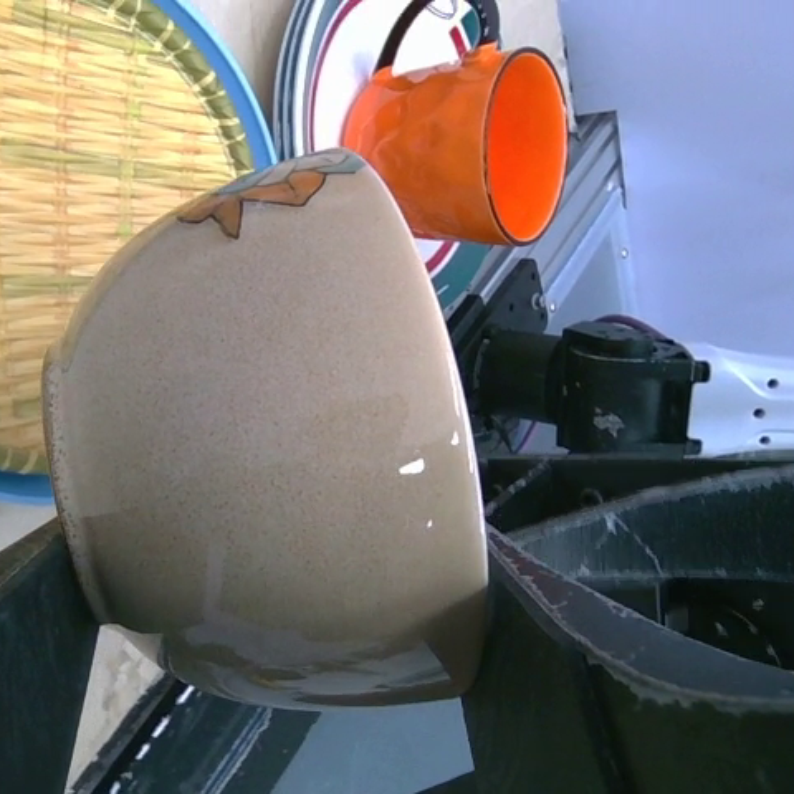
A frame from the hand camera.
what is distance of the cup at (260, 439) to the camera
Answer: 9.8 centimeters
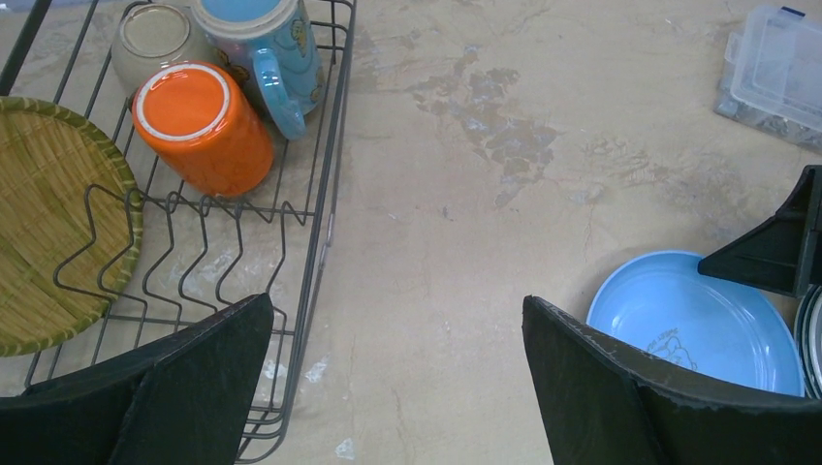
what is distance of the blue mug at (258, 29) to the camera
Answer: 30.7 centimeters
